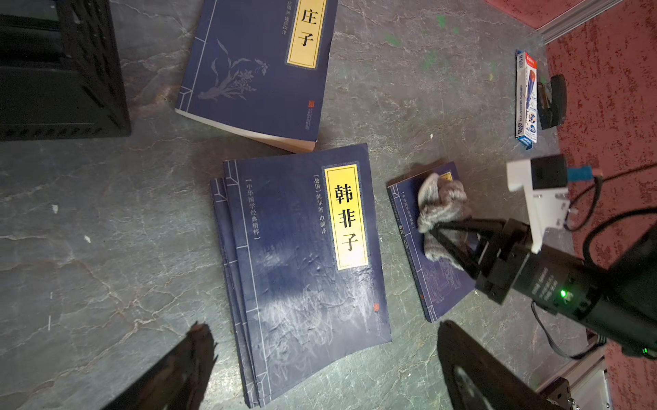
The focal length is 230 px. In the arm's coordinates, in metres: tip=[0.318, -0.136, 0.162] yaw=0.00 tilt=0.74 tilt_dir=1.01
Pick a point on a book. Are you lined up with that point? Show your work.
Book: at (254, 80)
Where the gripper would land if lowered vertically: (268, 285)
Offset right in the picture: about -0.016 m
Offset up in the picture: about 0.184 m
Picture right, in the arm's axes = (cos(yaw), sin(yaw)) = (cos(0.00), sin(0.00)) = (1.000, 0.000)
Picture up, in the arm's axes = (-sin(yaw), cos(yaw)) = (0.000, 1.000)
Move = offset right * picture right + offset up * picture up = -0.016 * (1.000, 0.000) + 0.184 * (0.000, 1.000) = (-0.016, 0.184) m
Goal = tip + move = (0.318, -0.136) + (-0.016, 0.184) = (0.302, 0.048) m
Length of the move = sqrt((-0.016)^2 + 0.184^2) = 0.185 m
Lined up (within 0.02 m)? 0.185 >= 0.02, so no
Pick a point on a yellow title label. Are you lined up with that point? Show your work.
Yellow title label: at (345, 207)
Where the gripper would land if lowered vertically: (268, 285)
Offset right in the picture: about 0.065 m
Offset up in the picture: about 0.064 m
Picture right, in the arm's axes = (cos(yaw), sin(yaw)) = (cos(0.00), sin(0.00)) = (1.000, 0.000)
Picture up, in the arm's axes = (-sin(yaw), cos(yaw)) = (0.000, 1.000)
Move = offset right * picture right + offset up * picture up = 0.065 * (1.000, 0.000) + 0.064 * (0.000, 1.000) = (0.065, 0.064) m
Goal = tip + move = (0.318, -0.136) + (0.065, 0.064) = (0.383, -0.072) m
Length of the move = sqrt(0.065^2 + 0.064^2) = 0.091 m
Lined up (within 0.02 m)? 0.091 >= 0.02, so no
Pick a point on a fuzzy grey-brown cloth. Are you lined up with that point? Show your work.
Fuzzy grey-brown cloth: at (443, 204)
Where the gripper would land if lowered vertically: (268, 285)
Offset right in the picture: about 0.224 m
Offset up in the picture: about 0.078 m
Picture right, in the arm's axes = (cos(yaw), sin(yaw)) = (cos(0.00), sin(0.00)) = (1.000, 0.000)
Picture up, in the arm's axes = (-sin(yaw), cos(yaw)) = (0.000, 1.000)
Move = offset right * picture right + offset up * picture up = 0.224 * (1.000, 0.000) + 0.078 * (0.000, 1.000) = (0.224, 0.078) m
Goal = tip + move = (0.318, -0.136) + (0.224, 0.078) = (0.542, -0.058) m
Length of the move = sqrt(0.224^2 + 0.078^2) = 0.237 m
Lined up (within 0.02 m)? 0.237 >= 0.02, so no
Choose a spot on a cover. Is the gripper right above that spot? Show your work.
Cover: at (302, 198)
Where the gripper would land if lowered vertically: (268, 285)
Offset right in the picture: about 0.026 m
Offset up in the picture: about 0.070 m
Picture right, in the arm's axes = (cos(yaw), sin(yaw)) = (cos(0.00), sin(0.00)) = (1.000, 0.000)
Picture up, in the arm's axes = (-sin(yaw), cos(yaw)) = (0.000, 1.000)
Move = offset right * picture right + offset up * picture up = 0.026 * (1.000, 0.000) + 0.070 * (0.000, 1.000) = (0.026, 0.070) m
Goal = tip + move = (0.318, -0.136) + (0.026, 0.070) = (0.344, -0.066) m
Length of the move = sqrt(0.026^2 + 0.070^2) = 0.075 m
Lined up (within 0.02 m)? 0.075 >= 0.02, so no
